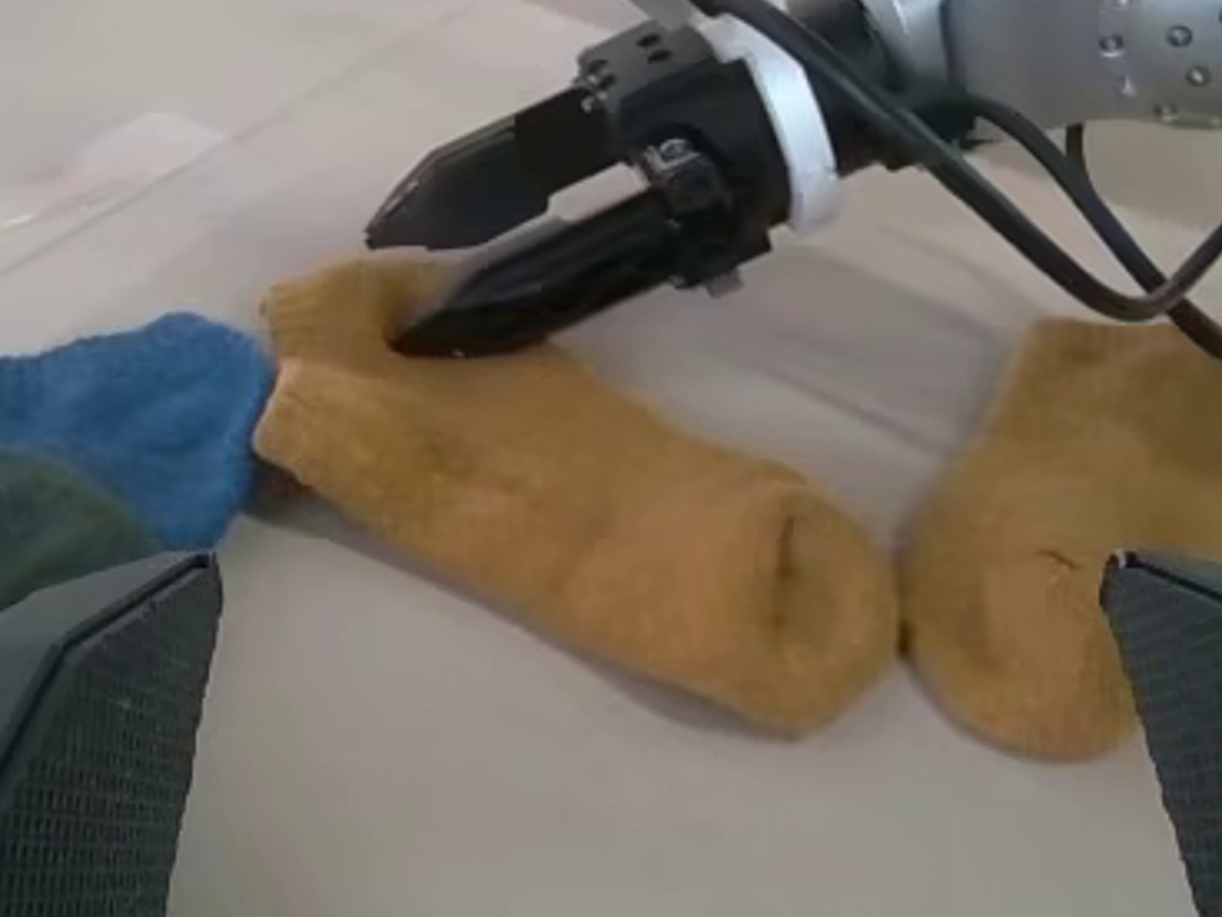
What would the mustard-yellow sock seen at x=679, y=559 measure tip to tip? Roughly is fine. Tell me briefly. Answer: I'd guess 0.16 m.
